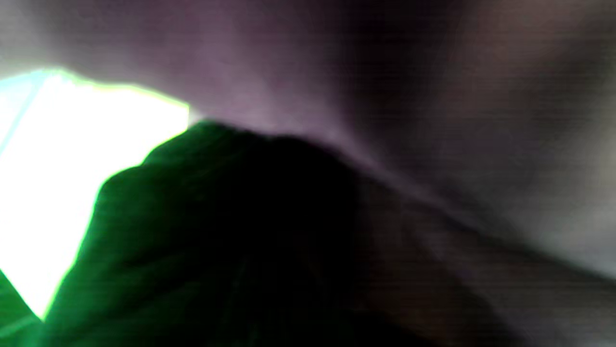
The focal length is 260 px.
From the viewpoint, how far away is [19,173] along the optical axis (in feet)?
1.628

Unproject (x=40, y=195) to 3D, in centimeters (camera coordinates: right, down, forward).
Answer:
(-52.2, 5.0, 50.1)

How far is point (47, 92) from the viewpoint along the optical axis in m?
0.500

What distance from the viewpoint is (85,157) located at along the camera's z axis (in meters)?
0.500

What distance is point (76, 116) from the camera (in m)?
0.499

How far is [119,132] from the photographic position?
1.639ft

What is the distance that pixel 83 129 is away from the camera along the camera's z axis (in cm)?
49.9

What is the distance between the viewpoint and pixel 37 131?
49.7 centimetres

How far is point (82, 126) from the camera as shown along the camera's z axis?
19.65 inches

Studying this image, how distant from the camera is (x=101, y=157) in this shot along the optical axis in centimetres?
50.1

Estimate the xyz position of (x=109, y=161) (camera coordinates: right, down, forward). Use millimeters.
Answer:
(-385, -17, 500)
